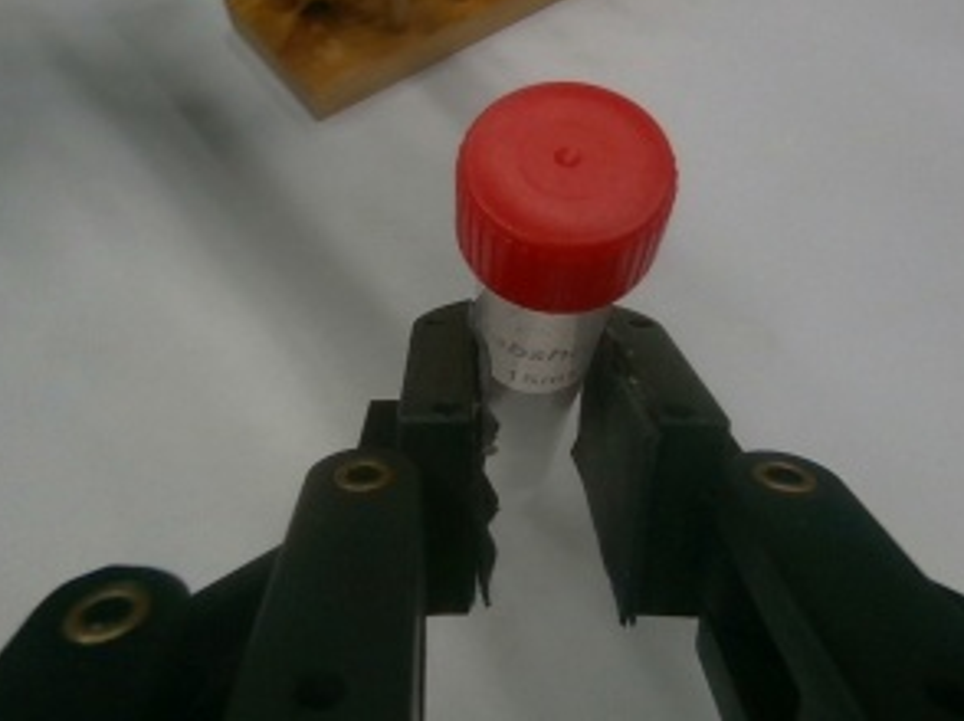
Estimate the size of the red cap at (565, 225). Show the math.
True size ≈ 2.2 cm
Edges: (565, 83), (565, 309)
Size in pixels = 309 - 83 = 226 px
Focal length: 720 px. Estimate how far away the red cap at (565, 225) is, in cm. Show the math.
Distance from the camera = focal length * true size / size in pixels = 720 * 2.2 / 226 = 7.0 cm
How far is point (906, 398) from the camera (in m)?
0.215
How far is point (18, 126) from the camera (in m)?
0.261
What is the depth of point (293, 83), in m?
0.264
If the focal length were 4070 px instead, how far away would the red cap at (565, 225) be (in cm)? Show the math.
Distance from the camera = focal length * true size / size in pixels = 4070 * 2.2 / 226 = 39.6 cm
